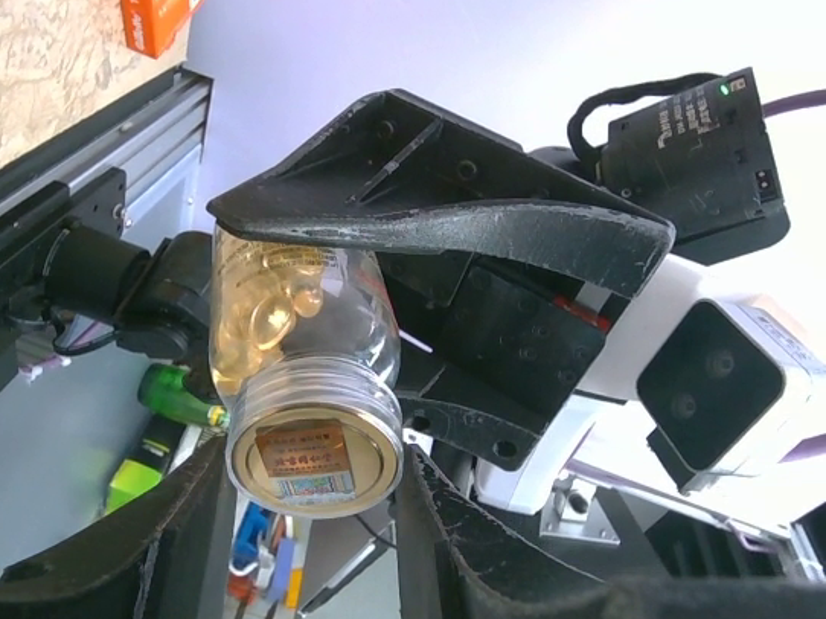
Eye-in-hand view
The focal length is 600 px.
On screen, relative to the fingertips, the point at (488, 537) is lower.
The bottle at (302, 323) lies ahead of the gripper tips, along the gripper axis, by 1.7 cm.
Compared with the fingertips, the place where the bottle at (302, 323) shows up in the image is higher.
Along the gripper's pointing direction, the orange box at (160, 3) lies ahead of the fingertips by 37.4 cm.
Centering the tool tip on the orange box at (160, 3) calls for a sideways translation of 12.1 cm to the left.
